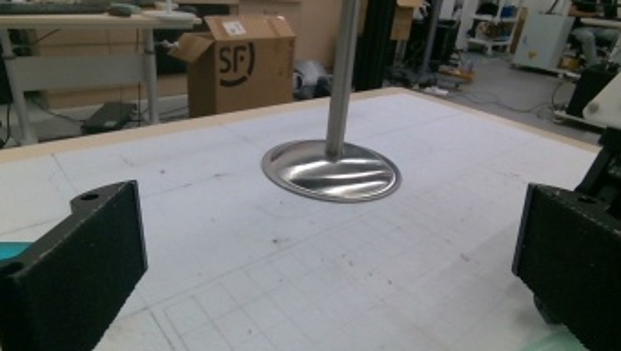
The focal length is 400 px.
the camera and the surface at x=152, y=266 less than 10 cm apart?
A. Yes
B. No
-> B.
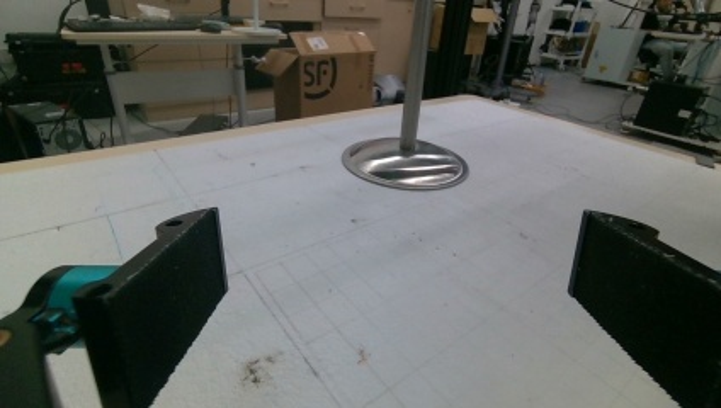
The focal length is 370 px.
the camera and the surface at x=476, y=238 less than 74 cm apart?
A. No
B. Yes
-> B.
